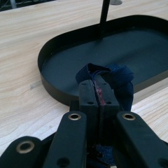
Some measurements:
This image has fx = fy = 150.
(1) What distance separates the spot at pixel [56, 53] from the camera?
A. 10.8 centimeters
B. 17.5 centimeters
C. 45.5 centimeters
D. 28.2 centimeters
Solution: D
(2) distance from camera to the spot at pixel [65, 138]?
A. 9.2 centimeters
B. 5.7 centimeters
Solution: B
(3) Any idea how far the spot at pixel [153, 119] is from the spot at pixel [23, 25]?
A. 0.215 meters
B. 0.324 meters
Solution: B
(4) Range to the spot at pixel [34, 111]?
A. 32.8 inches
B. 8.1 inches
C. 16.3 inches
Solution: B
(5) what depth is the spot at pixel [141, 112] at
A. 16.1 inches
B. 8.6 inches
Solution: B
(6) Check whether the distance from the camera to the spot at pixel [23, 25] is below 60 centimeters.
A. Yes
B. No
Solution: A
